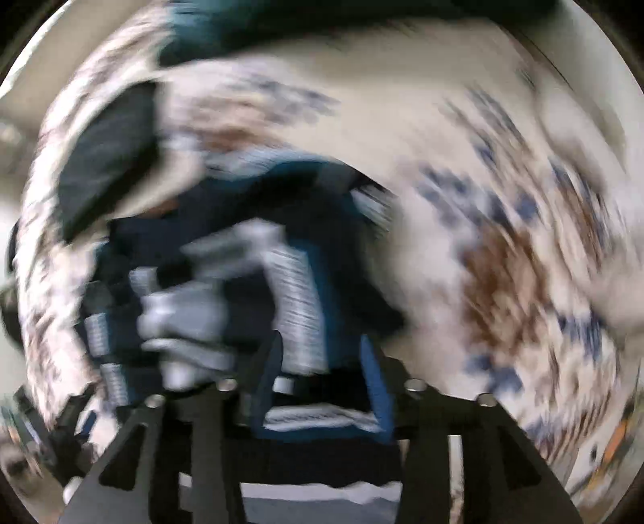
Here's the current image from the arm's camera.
How far does the surface at 373,320 lie from the point of view of this shot?
A) 0.366 m B) 0.206 m
=> B
Quick one: depth of the sweater located at 298,306?
A) 0.204 m B) 0.419 m
=> A
Estimate the distance from the camera to the surface at 459,216.
A) 0.621 m B) 0.370 m C) 0.220 m
=> C
what depth is the surface at 471,312 at
A) 0.845 m B) 0.215 m C) 0.108 m D) 0.426 m
=> B
Is the surface at 488,283 less than 0.1 m away from where the picture was taken?
A) Yes B) No
=> B
The surface at 318,181 or the surface at 266,387, which one's closer?
A) the surface at 318,181 B) the surface at 266,387
=> B
Give me the range from the camera to the surface at 118,314.
A) 0.079 m B) 0.045 m C) 0.140 m D) 0.248 m
=> D
